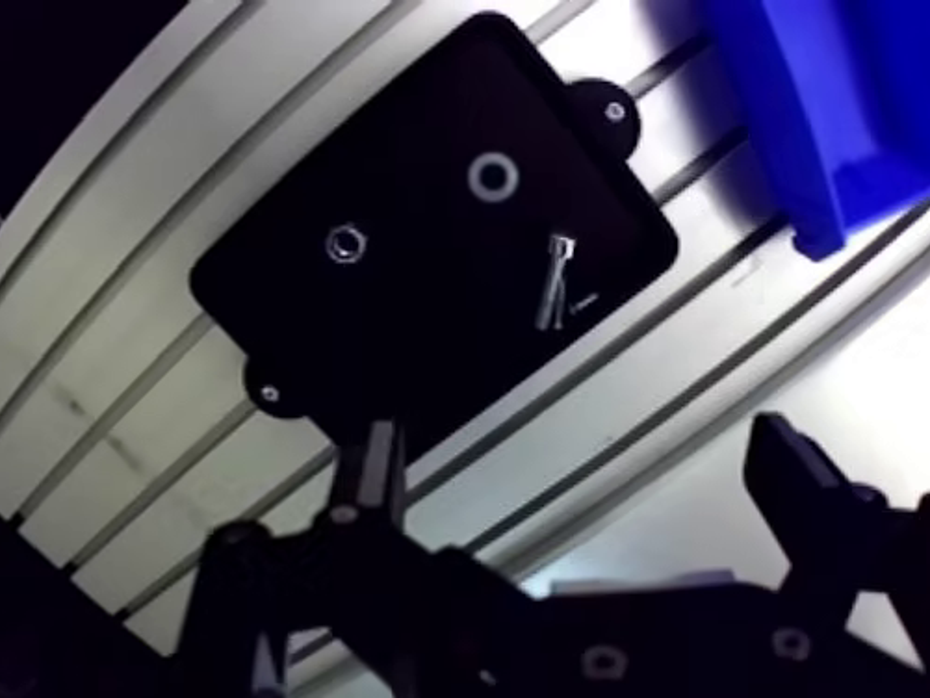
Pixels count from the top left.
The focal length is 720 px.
Operator: If I drag the washer at (494, 175) straight away from the nut at (344, 242), which way does it move in the image, left or right?
Robot: right
Operator: If I exchange the positions of the washer at (494, 175) and the nut at (344, 242), which way does the nut at (344, 242) travel in this photo, right or left?
Robot: right
